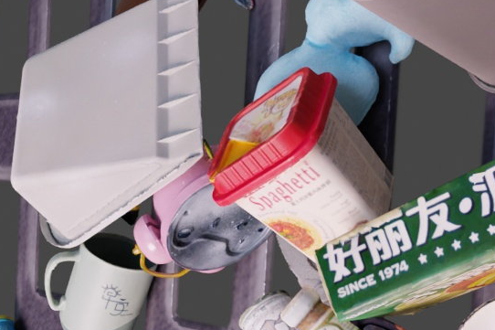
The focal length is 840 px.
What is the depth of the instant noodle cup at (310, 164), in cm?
68.7
